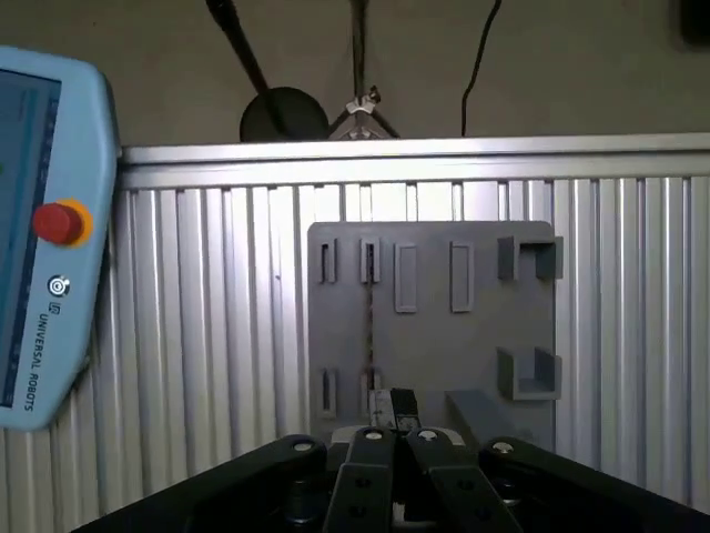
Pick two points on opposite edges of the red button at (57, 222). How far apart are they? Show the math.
Actual size ≈ 2.8 cm
Edges: (51, 242), (63, 205)
Size in pixels = sqrt((63 - 51)^2 + (242 - 205)^2) = 39 px
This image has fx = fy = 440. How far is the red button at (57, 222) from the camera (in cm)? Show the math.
Distance = focal length * actual size / size in pixels = 440 * 2.8 / 39 = 31.6 cm
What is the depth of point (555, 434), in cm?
38.2
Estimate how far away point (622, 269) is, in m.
0.377
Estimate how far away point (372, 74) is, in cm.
115.5
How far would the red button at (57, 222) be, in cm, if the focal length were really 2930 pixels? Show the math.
Distance = focal length * actual size / size in pixels = 2930 * 2.8 / 39 = 210.4 cm
